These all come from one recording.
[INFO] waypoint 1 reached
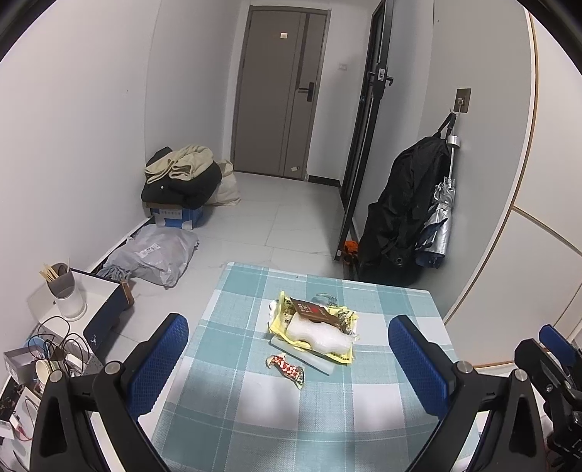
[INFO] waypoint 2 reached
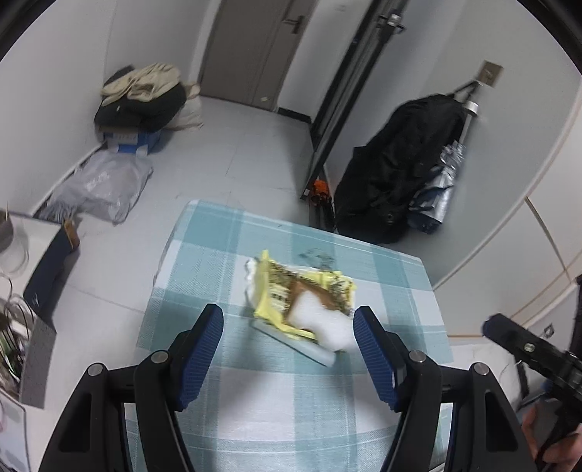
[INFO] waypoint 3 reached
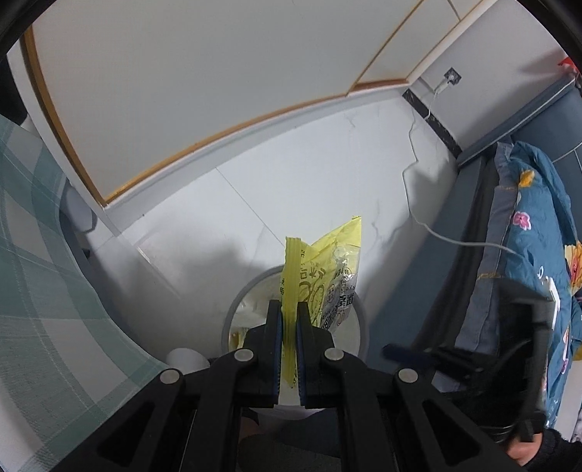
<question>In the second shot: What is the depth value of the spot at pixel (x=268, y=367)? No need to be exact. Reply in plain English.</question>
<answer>It's roughly 21 cm from the lens.</answer>
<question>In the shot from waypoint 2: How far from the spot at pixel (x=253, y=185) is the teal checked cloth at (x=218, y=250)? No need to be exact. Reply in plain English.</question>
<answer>Roughly 94 cm in a straight line.</answer>
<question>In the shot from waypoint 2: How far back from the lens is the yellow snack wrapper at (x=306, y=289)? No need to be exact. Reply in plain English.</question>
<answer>It's about 25 cm away.</answer>
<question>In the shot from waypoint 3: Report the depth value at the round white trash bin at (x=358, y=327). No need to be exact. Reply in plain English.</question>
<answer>32 cm from the camera.</answer>
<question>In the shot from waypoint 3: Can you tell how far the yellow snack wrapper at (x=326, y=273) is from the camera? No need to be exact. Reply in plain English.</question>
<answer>It's 16 cm away.</answer>
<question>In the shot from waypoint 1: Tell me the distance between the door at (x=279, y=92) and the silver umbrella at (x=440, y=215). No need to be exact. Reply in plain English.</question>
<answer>My estimate is 228 cm.</answer>
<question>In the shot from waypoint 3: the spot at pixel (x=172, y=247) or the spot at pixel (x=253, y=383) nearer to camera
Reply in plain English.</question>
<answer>The spot at pixel (x=253, y=383) is the nearer one.</answer>
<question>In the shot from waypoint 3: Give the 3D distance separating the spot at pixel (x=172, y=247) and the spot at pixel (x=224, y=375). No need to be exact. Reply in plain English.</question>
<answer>48 cm</answer>
